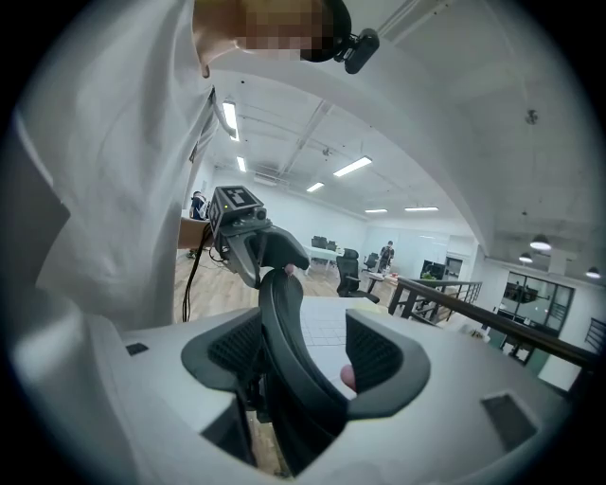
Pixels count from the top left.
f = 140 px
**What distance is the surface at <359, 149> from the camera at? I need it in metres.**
Roughly 2.85 m

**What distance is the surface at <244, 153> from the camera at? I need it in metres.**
Roughly 3.87 m

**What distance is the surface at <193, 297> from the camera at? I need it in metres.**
Roughly 1.46 m

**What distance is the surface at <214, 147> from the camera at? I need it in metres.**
Roughly 3.39 m

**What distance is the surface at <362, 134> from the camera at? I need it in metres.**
Roughly 2.34 m

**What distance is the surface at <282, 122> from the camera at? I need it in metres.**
Roughly 2.34 m

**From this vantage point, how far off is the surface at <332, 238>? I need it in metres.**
Roughly 5.56 m

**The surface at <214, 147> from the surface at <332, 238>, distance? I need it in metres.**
Roughly 5.13 m

